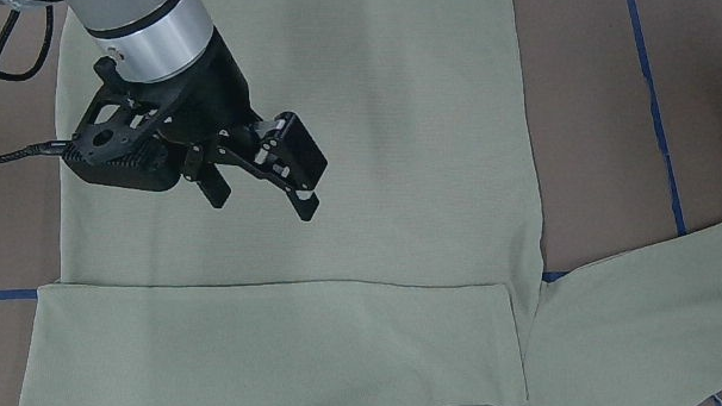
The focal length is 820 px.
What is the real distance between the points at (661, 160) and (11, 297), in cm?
70.2
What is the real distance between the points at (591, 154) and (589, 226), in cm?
8.7
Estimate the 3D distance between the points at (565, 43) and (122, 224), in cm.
54.3
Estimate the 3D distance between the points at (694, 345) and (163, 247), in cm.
54.2
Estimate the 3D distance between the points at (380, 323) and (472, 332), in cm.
9.2
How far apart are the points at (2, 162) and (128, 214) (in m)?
0.149
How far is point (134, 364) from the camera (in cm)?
78.7
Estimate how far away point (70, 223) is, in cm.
83.3
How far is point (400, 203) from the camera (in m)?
0.872
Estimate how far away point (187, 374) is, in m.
0.786
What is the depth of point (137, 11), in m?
0.512
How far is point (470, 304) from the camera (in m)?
0.820
